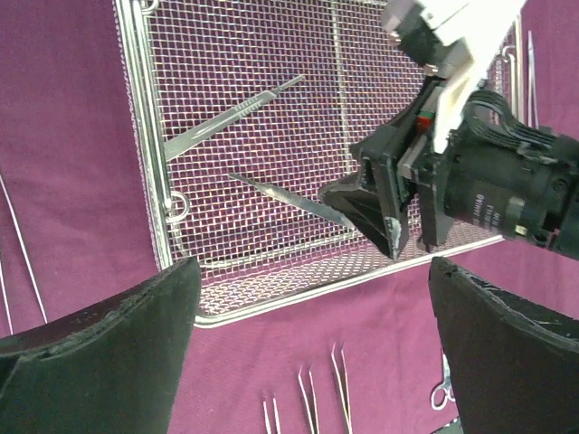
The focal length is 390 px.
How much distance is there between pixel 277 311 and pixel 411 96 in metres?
0.245

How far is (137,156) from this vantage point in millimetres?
269

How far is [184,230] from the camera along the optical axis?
11.30 inches

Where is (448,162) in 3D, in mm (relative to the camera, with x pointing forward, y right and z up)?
(190, 80, 28)

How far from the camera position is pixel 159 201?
0.713 ft

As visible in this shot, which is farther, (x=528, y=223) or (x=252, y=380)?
(x=252, y=380)

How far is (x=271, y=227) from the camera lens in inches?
12.52

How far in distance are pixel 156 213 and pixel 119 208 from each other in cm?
6.2

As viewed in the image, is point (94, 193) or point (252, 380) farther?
point (252, 380)

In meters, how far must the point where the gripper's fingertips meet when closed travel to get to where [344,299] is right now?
0.220

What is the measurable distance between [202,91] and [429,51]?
182 millimetres

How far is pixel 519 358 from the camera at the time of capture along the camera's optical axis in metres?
0.079

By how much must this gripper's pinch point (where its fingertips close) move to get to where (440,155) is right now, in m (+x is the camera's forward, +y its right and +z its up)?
(0.033, 0.063, 0.048)

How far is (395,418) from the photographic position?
1.310 ft

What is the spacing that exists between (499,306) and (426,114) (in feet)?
0.379

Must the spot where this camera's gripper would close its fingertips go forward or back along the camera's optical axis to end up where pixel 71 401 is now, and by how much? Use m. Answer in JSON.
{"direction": "back", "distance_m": 0.075}

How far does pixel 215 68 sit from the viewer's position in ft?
0.956

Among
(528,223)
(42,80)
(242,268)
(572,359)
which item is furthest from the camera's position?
(242,268)

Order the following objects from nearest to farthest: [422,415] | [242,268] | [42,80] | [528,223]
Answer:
1. [528,223]
2. [42,80]
3. [242,268]
4. [422,415]

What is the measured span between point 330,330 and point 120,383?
0.279 meters

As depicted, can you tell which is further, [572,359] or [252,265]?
[252,265]

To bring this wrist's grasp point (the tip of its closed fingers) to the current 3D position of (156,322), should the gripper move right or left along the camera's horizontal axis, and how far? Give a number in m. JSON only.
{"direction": "left", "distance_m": 0.047}

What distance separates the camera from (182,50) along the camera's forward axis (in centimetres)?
27.7

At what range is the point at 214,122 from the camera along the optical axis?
28.9 cm

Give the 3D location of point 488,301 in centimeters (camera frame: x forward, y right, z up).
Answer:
(9.5, 5.0, -2.1)

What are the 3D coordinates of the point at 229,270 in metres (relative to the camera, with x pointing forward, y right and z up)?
(0.305, -0.046, -0.042)

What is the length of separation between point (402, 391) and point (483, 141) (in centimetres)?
30.7
